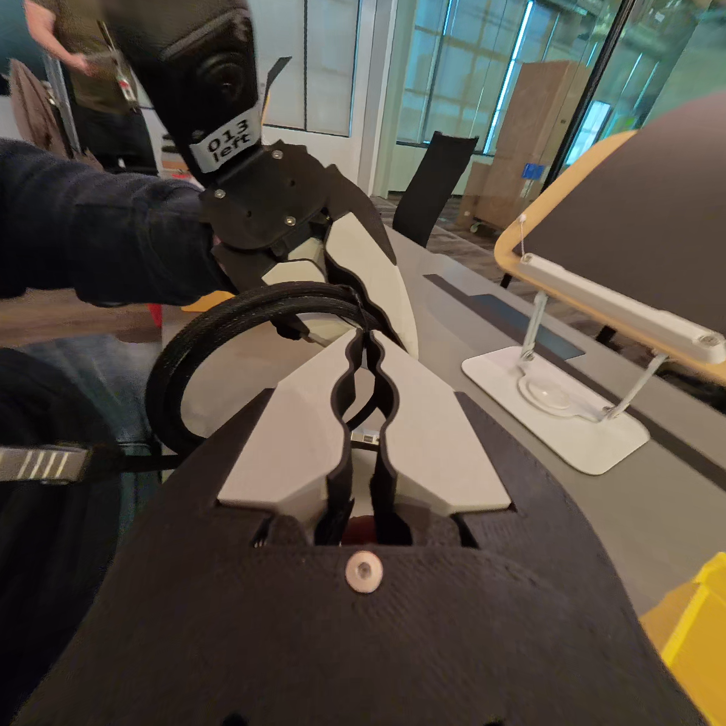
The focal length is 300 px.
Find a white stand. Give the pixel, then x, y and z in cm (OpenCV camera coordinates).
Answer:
(550, 412), at (25.7, 6.8, 41.8)

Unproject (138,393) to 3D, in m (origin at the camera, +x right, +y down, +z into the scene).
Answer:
(-0.292, 0.040, 0.397)

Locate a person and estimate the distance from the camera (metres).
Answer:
(98, 78), 1.587 metres

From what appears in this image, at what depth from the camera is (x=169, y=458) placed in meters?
0.174

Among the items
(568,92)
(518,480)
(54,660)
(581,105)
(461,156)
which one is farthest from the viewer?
(568,92)

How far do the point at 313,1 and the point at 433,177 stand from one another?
447.9 centimetres

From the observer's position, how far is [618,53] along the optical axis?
3700mm

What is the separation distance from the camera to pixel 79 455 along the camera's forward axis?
106 millimetres

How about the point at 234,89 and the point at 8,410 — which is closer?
the point at 234,89

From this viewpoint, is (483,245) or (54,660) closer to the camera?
(54,660)

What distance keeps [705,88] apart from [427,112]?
3286 millimetres

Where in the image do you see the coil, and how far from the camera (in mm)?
(220, 326), 127 mm

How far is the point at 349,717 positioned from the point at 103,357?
51.1 cm

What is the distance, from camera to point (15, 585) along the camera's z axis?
20.2 cm

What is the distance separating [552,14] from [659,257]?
701.0 cm

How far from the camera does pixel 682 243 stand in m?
0.312

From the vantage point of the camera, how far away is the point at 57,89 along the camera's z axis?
4.018ft

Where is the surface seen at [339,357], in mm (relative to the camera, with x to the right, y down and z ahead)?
(-9, -2, 111)

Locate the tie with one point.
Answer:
(363, 314)

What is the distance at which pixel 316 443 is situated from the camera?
0.253ft

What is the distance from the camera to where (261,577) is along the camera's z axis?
0.049m
